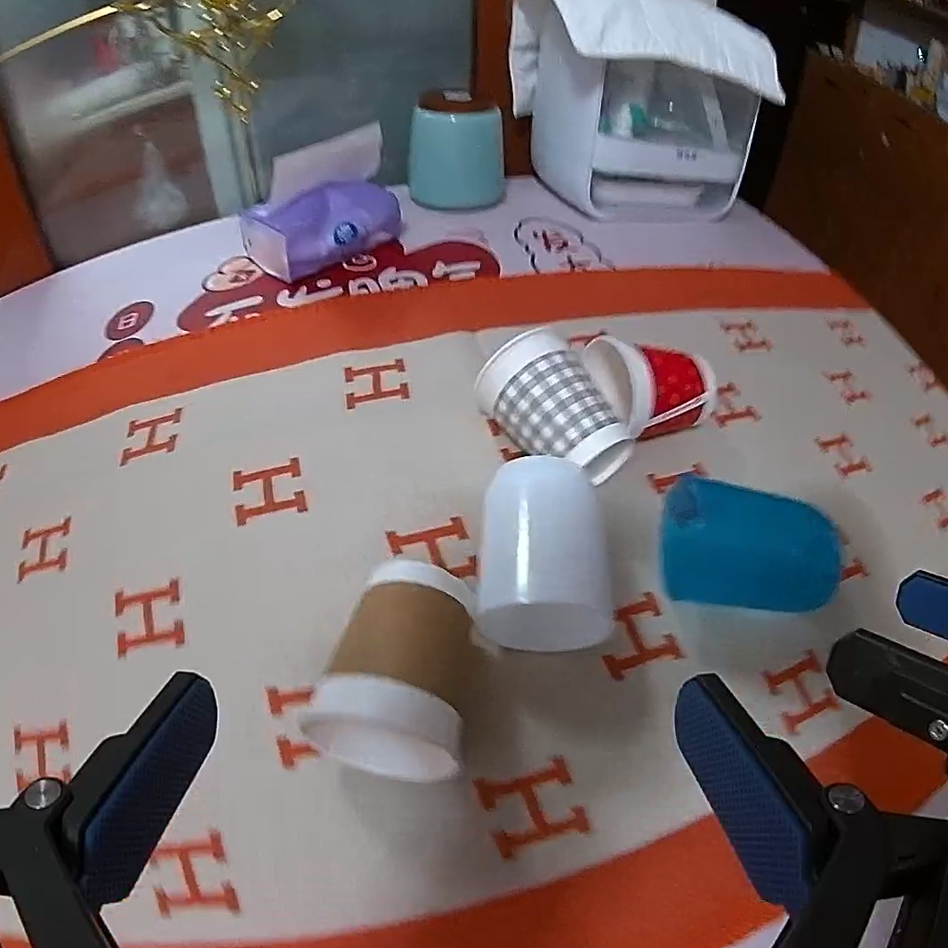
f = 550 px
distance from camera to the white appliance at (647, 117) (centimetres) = 45.0
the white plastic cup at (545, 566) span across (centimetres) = 6.4
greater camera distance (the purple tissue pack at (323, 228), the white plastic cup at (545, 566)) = purple tissue pack
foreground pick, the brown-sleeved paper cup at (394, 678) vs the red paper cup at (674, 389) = brown-sleeved paper cup
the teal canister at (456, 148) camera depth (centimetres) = 48.9
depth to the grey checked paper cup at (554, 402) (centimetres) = 30.0
